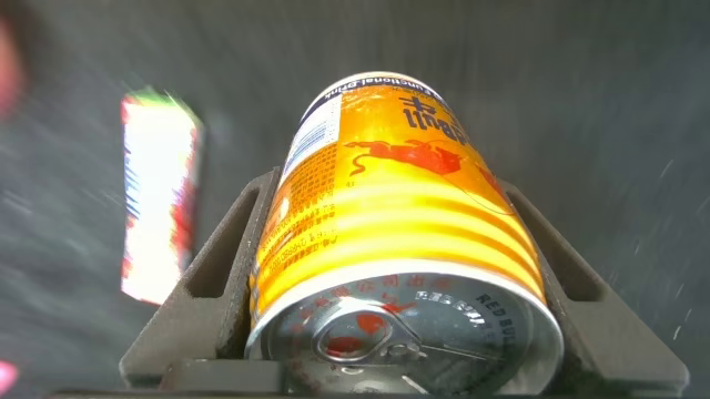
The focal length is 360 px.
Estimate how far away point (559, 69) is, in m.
0.190
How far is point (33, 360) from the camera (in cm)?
28.1
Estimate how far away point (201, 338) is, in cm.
7.4
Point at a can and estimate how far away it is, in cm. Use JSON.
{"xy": [397, 306], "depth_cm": 7.3}
